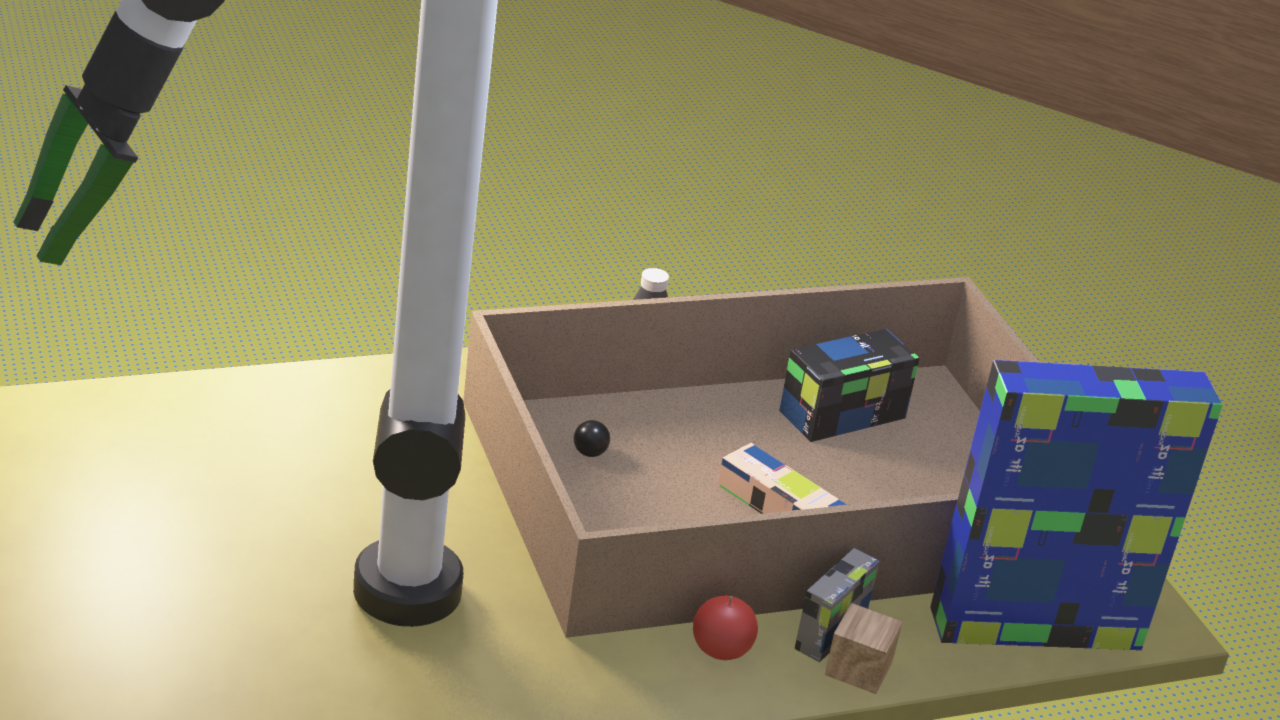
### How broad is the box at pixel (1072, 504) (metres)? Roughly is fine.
around 0.2 m

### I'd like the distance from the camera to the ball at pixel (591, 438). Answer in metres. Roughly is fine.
around 2.3 m

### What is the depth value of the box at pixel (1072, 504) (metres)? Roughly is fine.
around 2.0 m

